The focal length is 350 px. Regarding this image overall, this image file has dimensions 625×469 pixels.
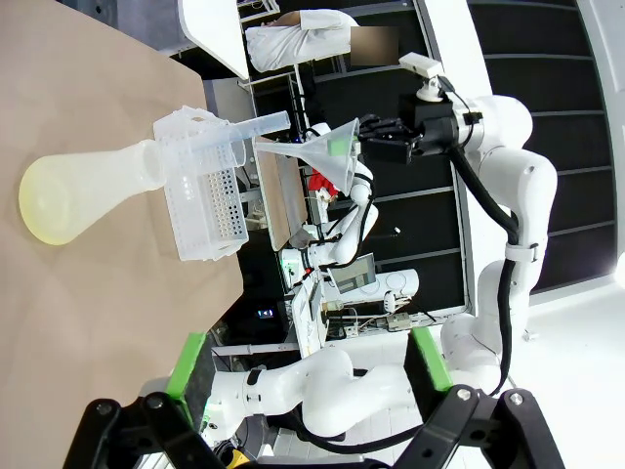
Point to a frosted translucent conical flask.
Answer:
[93, 180]

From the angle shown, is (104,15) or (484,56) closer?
(104,15)

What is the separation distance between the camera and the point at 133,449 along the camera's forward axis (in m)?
0.084

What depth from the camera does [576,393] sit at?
97.30 inches

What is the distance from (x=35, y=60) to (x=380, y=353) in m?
4.510

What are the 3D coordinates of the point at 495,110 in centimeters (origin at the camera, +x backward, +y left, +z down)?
(-47.0, -28.6, -20.4)

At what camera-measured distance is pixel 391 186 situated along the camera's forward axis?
4.639 meters

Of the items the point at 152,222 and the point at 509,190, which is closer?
the point at 509,190

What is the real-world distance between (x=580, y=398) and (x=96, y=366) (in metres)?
3.700

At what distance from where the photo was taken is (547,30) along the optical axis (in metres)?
3.399

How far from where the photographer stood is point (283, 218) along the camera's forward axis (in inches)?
80.15

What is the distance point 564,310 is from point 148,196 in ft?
16.651

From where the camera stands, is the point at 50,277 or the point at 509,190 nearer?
the point at 50,277

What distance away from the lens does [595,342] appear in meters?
3.010

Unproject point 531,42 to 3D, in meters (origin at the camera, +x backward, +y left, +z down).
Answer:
(-3.509, -2.951, -2.671)

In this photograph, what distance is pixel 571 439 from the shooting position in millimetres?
1999

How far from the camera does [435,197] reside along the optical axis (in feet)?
15.111

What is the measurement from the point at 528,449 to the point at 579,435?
3.291m
